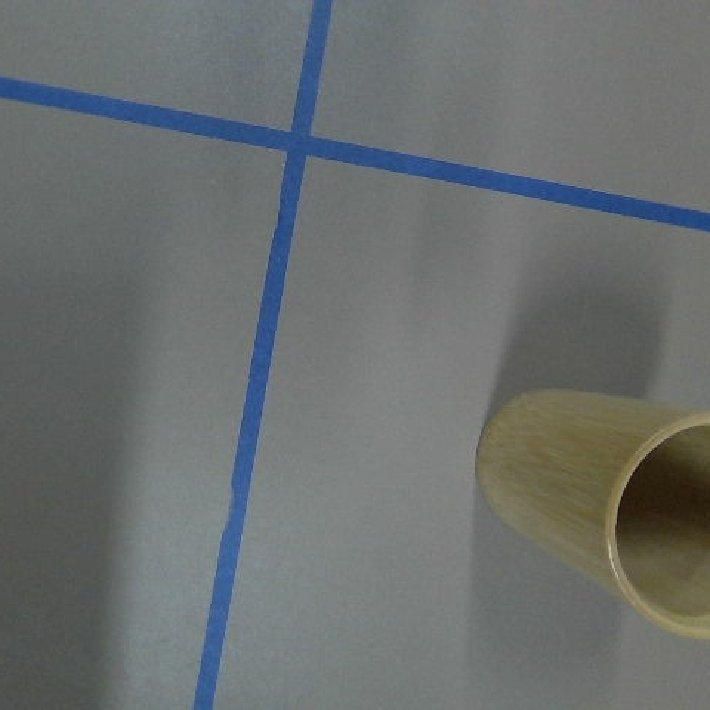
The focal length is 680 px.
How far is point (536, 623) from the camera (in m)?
0.37
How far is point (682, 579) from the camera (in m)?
0.28
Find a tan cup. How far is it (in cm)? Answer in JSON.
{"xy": [639, 491], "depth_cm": 34.4}
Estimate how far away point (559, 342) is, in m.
0.37
